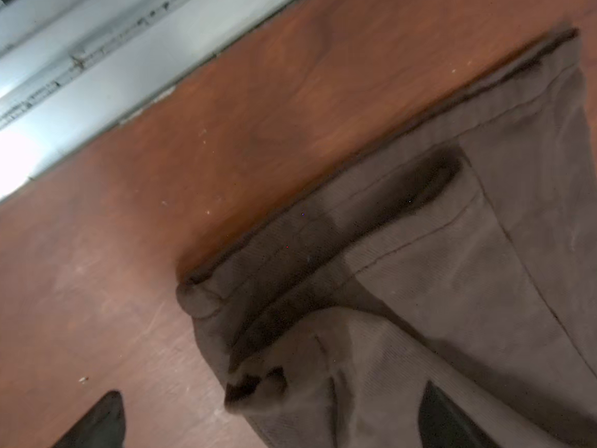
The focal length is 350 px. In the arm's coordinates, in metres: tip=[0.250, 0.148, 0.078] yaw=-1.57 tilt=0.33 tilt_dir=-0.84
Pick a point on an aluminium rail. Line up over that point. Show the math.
Aluminium rail: pixel (1, 99)
Where the gripper would land: (235, 293)
Gap right in the picture ≈ -0.082 m
Gap up in the picture ≈ 0.077 m
Picture right, in the arm's axes = (cos(yaw), sin(yaw)) = (cos(-1.57), sin(-1.57)) = (0.001, -1.000)
Picture up, in the arm's axes = (-sin(yaw), cos(yaw)) = (1.000, 0.001)
Move = gap right × picture right + gap up × picture up = -0.082 × (0.001, -1.000) + 0.077 × (1.000, 0.001) = (0.077, 0.082) m
Goal = tip + move = (0.250, 0.148) + (0.077, 0.082) = (0.327, 0.230) m
Distance to move = √(0.077² + 0.082²) = 0.112 m
Lined up before moving (within 0.02 m)? 0.112 ≥ 0.02, so no
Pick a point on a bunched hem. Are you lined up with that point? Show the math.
Bunched hem: pixel (258, 383)
Where the gripper would land: (235, 293)
Gap right in the picture ≈ 0.007 m
Gap up in the picture ≈ -0.036 m
Picture right, in the arm's axes = (cos(yaw), sin(yaw)) = (cos(-1.57), sin(-1.57)) = (0.001, -1.000)
Picture up, in the arm's axes = (-sin(yaw), cos(yaw)) = (1.000, 0.001)
Move = gap right × picture right + gap up × picture up = 0.007 × (0.001, -1.000) + (-0.036) × (1.000, 0.001) = (-0.036, -0.007) m
Goal = tip + move = (0.250, 0.148) + (-0.036, -0.007) = (0.214, 0.141) m
Distance to move = √((-0.036)² + (-0.007)²) = 0.037 m
Lined up (within 0.02 m)? 0.037 ≥ 0.02, so no
